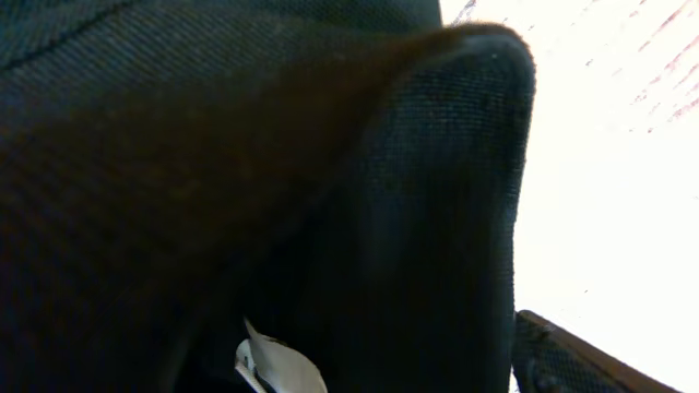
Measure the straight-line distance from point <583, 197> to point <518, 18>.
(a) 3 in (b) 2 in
b
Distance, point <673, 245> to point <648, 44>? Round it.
2 in
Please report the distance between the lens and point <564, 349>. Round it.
3 in
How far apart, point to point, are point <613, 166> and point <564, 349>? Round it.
2 in
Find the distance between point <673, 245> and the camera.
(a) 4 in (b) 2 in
a
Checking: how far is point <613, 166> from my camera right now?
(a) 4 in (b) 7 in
a
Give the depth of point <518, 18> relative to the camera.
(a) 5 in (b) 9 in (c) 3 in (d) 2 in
c
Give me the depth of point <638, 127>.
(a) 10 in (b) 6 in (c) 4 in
c
